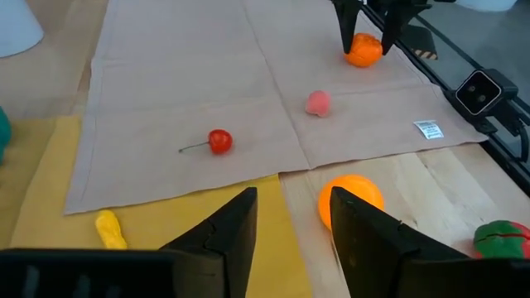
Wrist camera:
how far is the yellow cloth seen at 153,222 in front of gripper along the direction its pointing
Roughly is fine.
That'd be 10 centimetres.
how far is the orange ball seen at 365,54 in front of gripper along the direction its pointing
Roughly is fine.
That'd be 30 centimetres.
To center the gripper's aim on the orange ball seen at 365,54, which vertical direction in the camera picture?
Should be up.
What move in the plane normal to the approach direction makes the tool tip face the yellow cloth seen at 153,222 head-on? Roughly is fine.
The move is 11 centimetres to the left and 8 centimetres down.
sideways offset the orange ball seen at 365,54 vs gripper
Roughly is fine.
Roughly 13 centimetres to the right for the orange ball seen at 365,54.
